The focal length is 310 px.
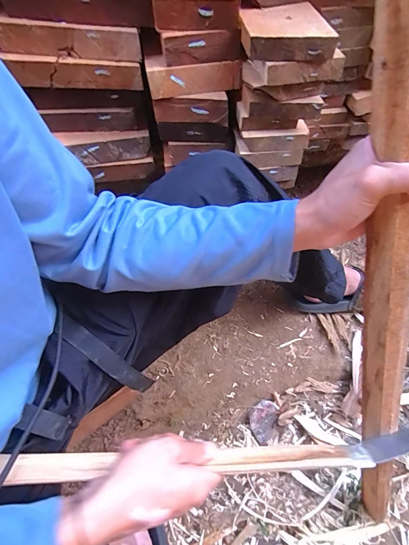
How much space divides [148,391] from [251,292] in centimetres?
31.9

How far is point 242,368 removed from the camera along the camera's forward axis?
2.248 ft

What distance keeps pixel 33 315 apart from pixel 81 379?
115 mm

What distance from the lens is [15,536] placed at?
25.3 cm

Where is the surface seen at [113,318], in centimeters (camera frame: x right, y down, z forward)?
(-11.1, 5.8, 42.1)

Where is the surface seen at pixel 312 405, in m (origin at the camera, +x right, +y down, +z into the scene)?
(0.245, 0.293, 0.671)

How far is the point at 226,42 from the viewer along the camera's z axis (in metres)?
0.470

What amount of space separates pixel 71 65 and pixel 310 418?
78.2 centimetres

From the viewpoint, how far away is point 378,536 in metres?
0.541

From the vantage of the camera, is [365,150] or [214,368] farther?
[214,368]

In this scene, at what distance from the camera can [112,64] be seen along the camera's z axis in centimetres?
50.3

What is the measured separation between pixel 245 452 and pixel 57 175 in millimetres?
339

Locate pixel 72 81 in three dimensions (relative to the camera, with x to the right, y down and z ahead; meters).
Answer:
(-0.203, -0.304, 0.521)

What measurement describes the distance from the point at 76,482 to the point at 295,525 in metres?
0.472

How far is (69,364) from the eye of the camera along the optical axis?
0.395 m

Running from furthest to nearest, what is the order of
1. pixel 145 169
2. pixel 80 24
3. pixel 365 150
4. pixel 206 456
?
pixel 145 169 > pixel 80 24 > pixel 206 456 > pixel 365 150

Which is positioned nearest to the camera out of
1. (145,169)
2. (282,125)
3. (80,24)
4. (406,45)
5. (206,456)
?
(406,45)

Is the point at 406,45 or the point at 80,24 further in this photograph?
the point at 80,24

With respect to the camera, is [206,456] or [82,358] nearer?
[206,456]

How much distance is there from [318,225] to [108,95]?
46.8 cm

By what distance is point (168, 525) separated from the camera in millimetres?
612

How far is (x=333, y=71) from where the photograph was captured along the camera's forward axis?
0.444 meters

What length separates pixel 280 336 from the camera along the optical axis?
0.702 metres
